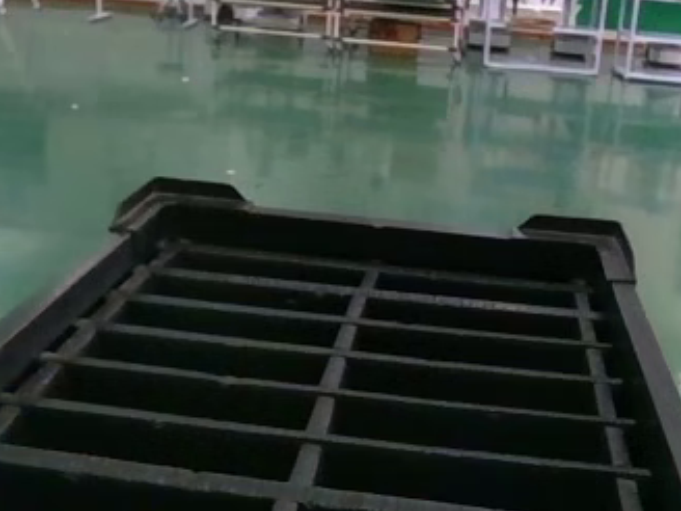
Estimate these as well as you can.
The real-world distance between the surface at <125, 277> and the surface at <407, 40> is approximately 5918 millimetres.
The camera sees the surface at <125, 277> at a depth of 525 millimetres.
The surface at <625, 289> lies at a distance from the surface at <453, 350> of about 109 millimetres.
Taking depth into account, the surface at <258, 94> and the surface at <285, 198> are 1697 millimetres apart.
